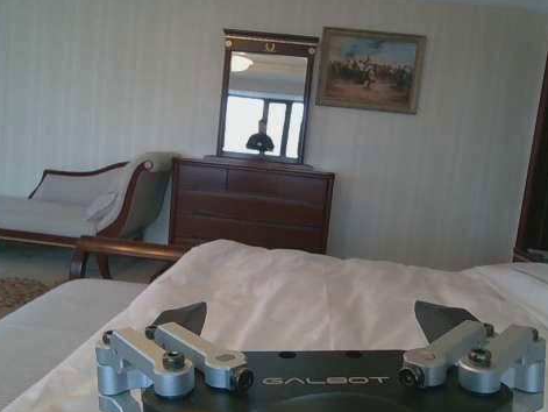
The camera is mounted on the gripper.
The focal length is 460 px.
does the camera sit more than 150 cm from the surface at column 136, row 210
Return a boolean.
true
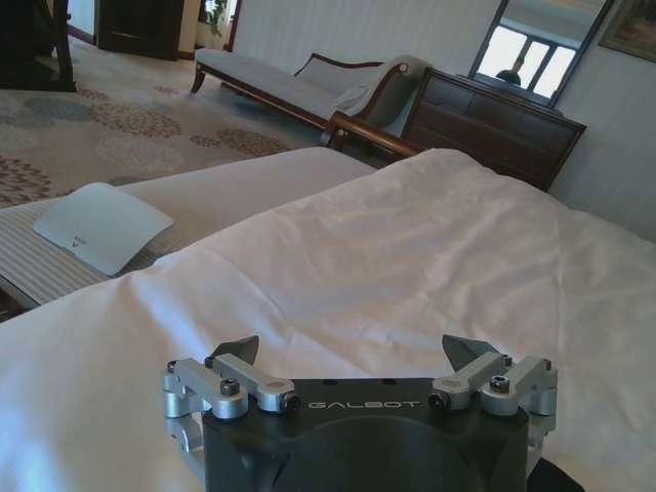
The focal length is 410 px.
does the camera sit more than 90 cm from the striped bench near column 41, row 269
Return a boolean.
false
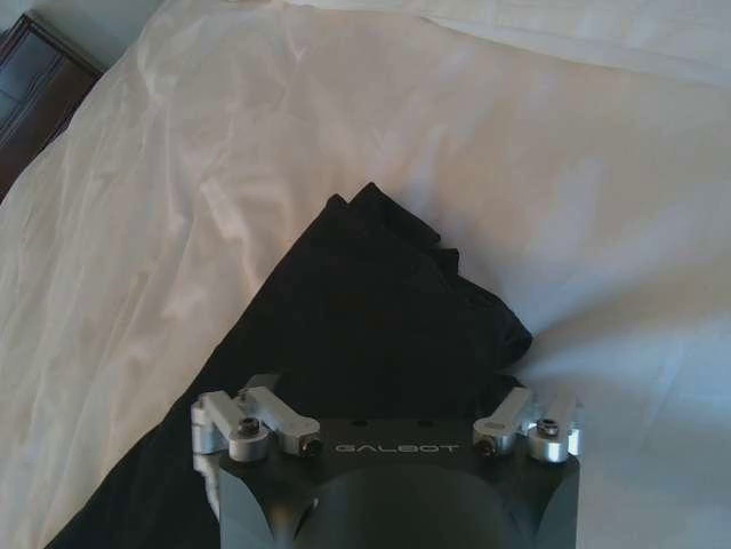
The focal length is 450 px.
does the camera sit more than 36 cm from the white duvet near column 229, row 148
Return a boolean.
true
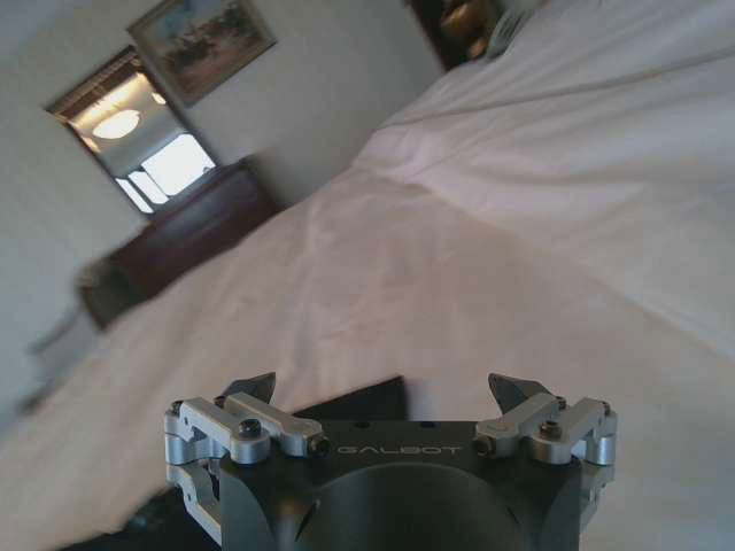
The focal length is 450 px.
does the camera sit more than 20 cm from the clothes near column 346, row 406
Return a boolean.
true
